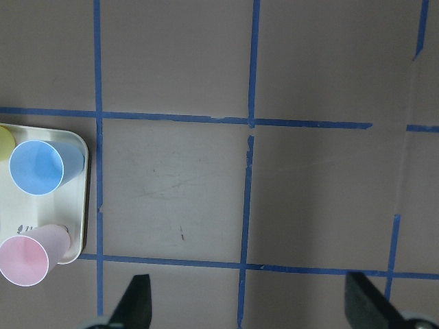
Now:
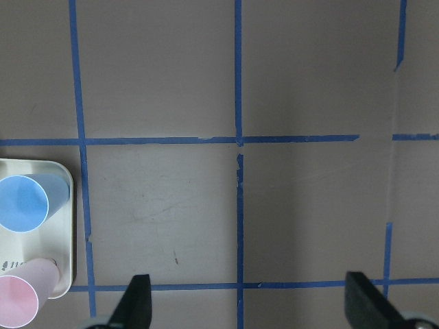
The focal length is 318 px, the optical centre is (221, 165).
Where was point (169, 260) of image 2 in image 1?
[175, 236]
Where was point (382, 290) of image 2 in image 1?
[385, 285]
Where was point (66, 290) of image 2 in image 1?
[76, 257]
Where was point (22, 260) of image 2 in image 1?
[37, 225]
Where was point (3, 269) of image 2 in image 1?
[18, 232]
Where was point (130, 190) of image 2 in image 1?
[142, 164]
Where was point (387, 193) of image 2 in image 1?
[398, 184]
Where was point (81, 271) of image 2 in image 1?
[90, 240]
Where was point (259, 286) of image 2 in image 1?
[262, 268]
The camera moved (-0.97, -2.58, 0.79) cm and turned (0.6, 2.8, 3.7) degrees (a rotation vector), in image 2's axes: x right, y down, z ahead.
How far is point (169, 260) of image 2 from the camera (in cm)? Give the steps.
In image 1: (175, 236)
Lens distortion: small
Without the rotation = (175, 236) rotated by (-0.6, -2.8, -3.7) degrees = (164, 243)
Parallax in y = 243 - 260 = -17 px
Pixels from centre = 243 - 165 = 78 px
Depth = (focal length × move down - pixels from centre × move ahead) / parallax = (318 × (-2.58) - 78 × 0.79) / (-17) = (-820.44 - 61.62) / (-17) = -882.06 / (-17) = 51.9 cm
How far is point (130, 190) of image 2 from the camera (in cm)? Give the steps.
In image 1: (142, 164)
Lens distortion: small
Without the rotation = (142, 164) rotated by (-0.6, -2.8, -3.7) degrees = (125, 173)
Parallax in y = 173 - 190 = -17 px
Pixels from centre = 173 - 165 = 8 px
Depth = (focal length × move down - pixels from centre × move ahead) / parallax = (318 × (-2.58) - 8 × 0.79) / (-17) = (-820.44 - 6.32) / (-17) = -826.76 / (-17) = 48.6 cm
